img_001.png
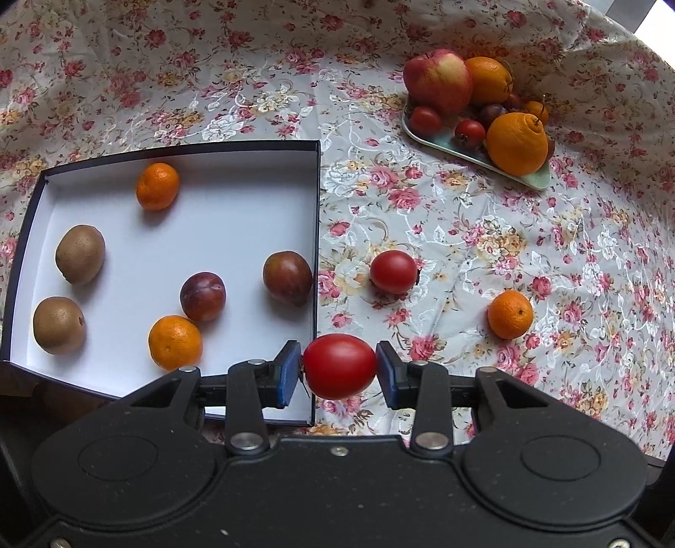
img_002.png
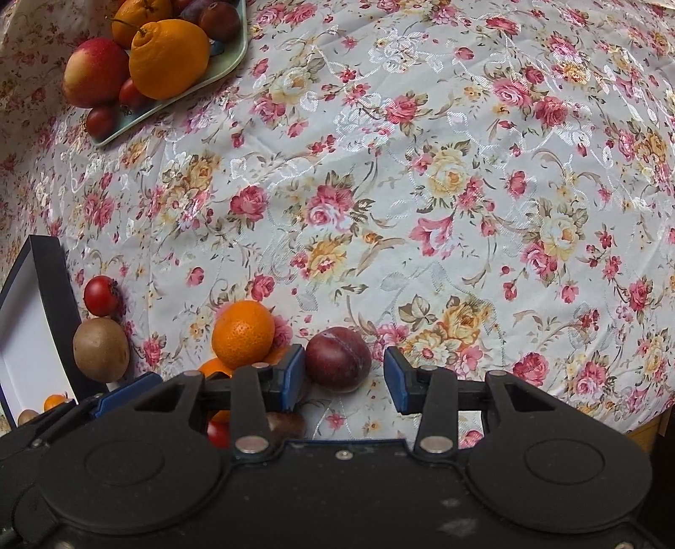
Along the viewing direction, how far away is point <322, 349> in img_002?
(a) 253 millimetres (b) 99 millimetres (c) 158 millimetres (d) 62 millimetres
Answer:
(c)
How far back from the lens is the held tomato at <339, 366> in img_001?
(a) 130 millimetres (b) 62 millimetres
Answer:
(a)
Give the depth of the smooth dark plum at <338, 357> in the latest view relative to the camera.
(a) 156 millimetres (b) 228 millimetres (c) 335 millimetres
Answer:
(a)
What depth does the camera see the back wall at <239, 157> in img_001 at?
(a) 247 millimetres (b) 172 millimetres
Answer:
(a)
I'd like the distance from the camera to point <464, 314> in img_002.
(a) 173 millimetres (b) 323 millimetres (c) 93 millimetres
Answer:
(a)
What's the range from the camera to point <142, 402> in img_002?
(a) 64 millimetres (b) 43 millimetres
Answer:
(a)
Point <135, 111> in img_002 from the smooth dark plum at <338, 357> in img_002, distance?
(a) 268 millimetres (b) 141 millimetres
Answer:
(a)
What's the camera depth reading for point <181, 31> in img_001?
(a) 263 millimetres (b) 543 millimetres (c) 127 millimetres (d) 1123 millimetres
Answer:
(a)
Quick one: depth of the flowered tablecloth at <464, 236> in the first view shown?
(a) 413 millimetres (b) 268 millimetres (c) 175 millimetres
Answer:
(b)
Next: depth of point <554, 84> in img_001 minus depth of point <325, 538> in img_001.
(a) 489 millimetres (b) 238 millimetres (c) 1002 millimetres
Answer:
(b)
